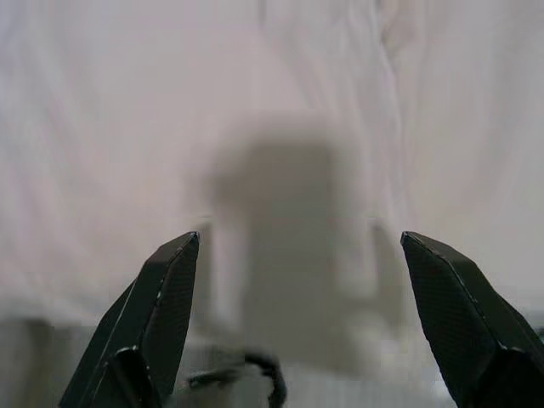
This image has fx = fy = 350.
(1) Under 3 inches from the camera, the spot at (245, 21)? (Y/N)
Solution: N.
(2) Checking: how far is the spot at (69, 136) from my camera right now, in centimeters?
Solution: Looks like 14.4 centimeters.
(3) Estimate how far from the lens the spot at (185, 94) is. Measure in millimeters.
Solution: Depth: 148 millimeters.
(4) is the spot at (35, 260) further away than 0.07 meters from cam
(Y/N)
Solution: Y.
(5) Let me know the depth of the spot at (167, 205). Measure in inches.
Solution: 5.6 inches or so.
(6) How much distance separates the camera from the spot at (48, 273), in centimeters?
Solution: It's 14.9 centimeters away.
